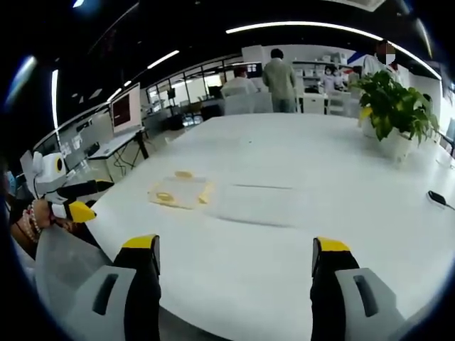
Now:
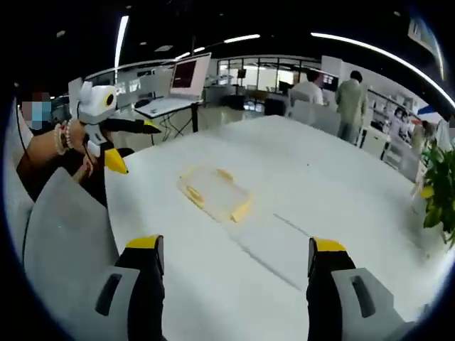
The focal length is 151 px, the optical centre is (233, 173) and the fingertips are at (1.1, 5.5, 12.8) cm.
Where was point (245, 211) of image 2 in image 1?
[210, 192]
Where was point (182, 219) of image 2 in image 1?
[161, 220]
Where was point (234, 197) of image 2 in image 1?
[197, 187]
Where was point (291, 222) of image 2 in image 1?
[252, 184]
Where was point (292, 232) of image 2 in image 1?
[257, 190]
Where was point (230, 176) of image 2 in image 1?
[189, 174]
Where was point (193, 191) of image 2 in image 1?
[162, 195]
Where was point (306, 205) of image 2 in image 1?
[261, 169]
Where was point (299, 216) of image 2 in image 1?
[258, 178]
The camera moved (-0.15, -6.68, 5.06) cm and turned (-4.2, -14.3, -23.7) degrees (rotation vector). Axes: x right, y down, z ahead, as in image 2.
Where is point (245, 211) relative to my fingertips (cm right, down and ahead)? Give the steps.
In image 1: (210, 192)
Lens distortion: small
Without the rotation = (210, 192) rotated by (4.2, 14.3, 23.7) degrees = (244, 178)
Disparity in y = 178 - 211 = -33 px
Pixels from centre = 178 - 173 = 5 px
Depth = (focal length * move down - pixels from centre * move ahead) / disparity = (151 * (-6.68) - 5 * 5.06) / (-33) = (-1008.68 - 25.3) / (-33) = -1033.98 / (-33) = 31.3 cm
Right of the camera ≈ 2.7 cm
Down from the camera ≈ 8.1 cm
Offset = (right, down, depth) - fingertips = (2.7, 8.1, 31.3) - (1.1, 5.5, 12.8) = (1.6, 2.6, 18.5) cm
Between the fingers? no
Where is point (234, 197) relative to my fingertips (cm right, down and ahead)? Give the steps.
In image 1: (197, 187)
Lens distortion: small
Without the rotation = (197, 187) rotated by (4.2, 14.3, 23.7) degrees = (234, 168)
Disparity in y = 168 - 197 = -29 px
Pixels from centre = 168 - 173 = -5 px
Depth = (focal length * move down - pixels from centre * move ahead) / disparity = (151 * (-6.68) - (-5) * 5.06) / (-29) = (-1008.68 - (-25.3)) / (-29) = -983.38 / (-29) = 33.9 cm
Right of the camera ≈ 0.2 cm
Down from the camera ≈ 5.6 cm
Offset = (right, down, depth) - fingertips = (0.2, 5.6, 33.9) - (1.1, 5.5, 12.8) = (-0.9, 0.1, 21.1) cm
Between the fingers? no
